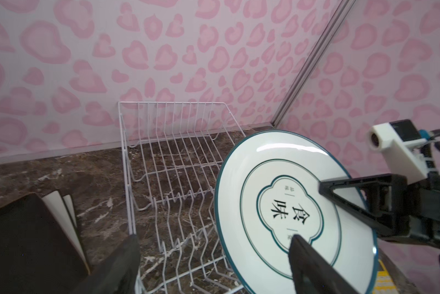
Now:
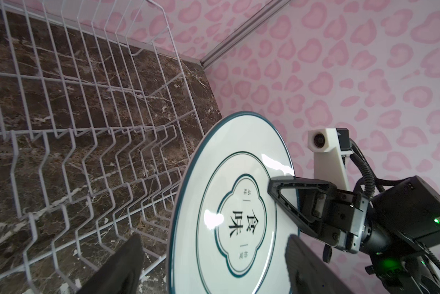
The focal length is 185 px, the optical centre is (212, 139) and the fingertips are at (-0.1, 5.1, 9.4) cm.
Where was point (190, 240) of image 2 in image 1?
[237, 224]
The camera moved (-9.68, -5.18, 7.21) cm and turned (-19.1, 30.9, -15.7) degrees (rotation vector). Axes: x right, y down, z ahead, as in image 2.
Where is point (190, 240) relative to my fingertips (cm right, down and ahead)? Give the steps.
In image 1: (237, 224)
Lens distortion: small
With the camera's turn undone = (237, 224) rotated by (19.1, -30.9, 15.7) degrees = (119, 151)
Shift in y = 151 − 240 = -89 px
Pixels from centre = 151 − 139 = 12 px
Depth = (focal length × move down − pixels from centre × move ahead) ÷ shift = (185 × (-5.18) − 12 × 7.21) ÷ (-89) = (-958.3 − 86.52) ÷ (-89) = -1044.82 ÷ (-89) = 11.7 cm
Right of the camera ≈ -1.4 cm
Down from the camera ≈ 6.0 cm
Offset = (right, down, depth) − fingertips = (-1.4, 6.0, 11.7) − (-0.1, 5.1, 9.4) = (-1.3, 0.9, 2.3) cm
Between the fingers? no
